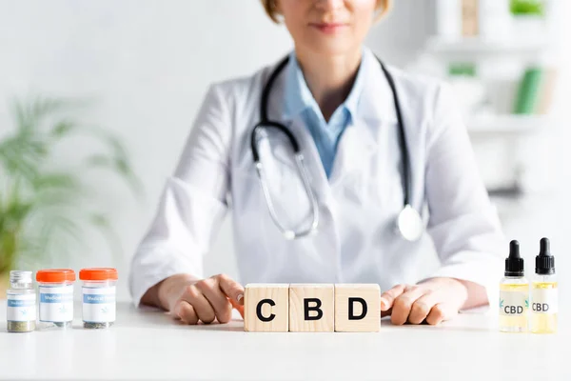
Of the black dropper cap at (544, 259) and the glass medicine jar at (21, 303), the object with the longer maximum extent is the glass medicine jar.
The photo places the black dropper cap at (544, 259) at a depth of 114.4 centimetres.
The glass medicine jar at (21, 303) is roughly 2.9 centimetres across.
For the dropper bottle at (544, 292), the width is 2.7 centimetres.
Measured along its longest side, the red jar cap at (55, 275) is about 4.0 centimetres.
From the viewpoint of this photo, the wooden cube at (311, 308) is 116.2 centimetres away.
From the image, the width of the black dropper cap at (544, 259) is estimated at 1.9 centimetres.
The estimated length of the dropper bottle at (544, 292) is 9.9 centimetres.
